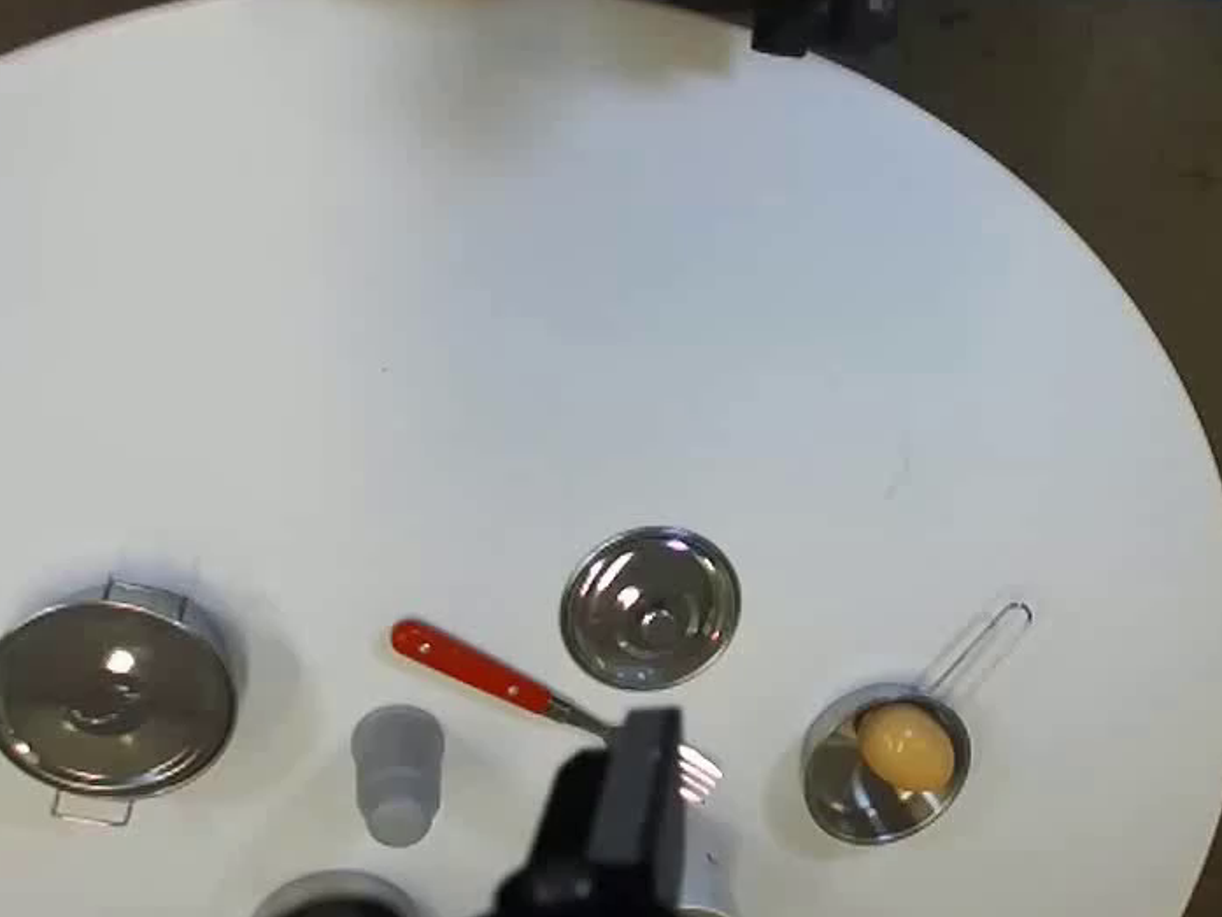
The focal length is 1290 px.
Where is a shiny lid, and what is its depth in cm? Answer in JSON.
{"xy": [649, 605], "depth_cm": 64.5}
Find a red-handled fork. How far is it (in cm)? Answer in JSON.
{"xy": [423, 644], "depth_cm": 62.9}
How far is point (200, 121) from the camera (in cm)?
51.3
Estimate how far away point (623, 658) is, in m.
0.65
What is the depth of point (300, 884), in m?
0.68
